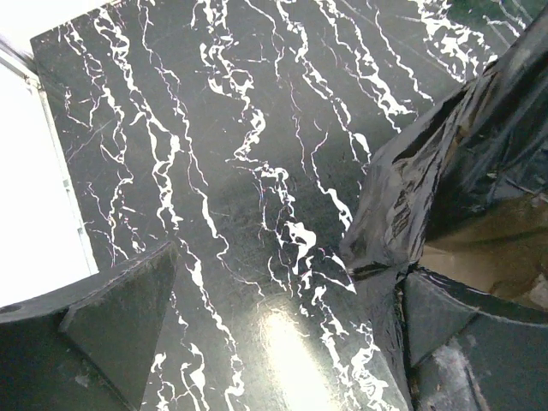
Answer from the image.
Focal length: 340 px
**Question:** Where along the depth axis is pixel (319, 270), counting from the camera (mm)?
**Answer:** 364 mm

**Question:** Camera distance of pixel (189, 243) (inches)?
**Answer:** 15.2 in

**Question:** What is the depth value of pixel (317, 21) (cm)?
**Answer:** 42.4 cm

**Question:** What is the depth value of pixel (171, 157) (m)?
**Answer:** 0.409 m

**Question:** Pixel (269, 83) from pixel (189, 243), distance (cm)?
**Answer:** 21.8 cm

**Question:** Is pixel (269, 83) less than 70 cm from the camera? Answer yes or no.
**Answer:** Yes

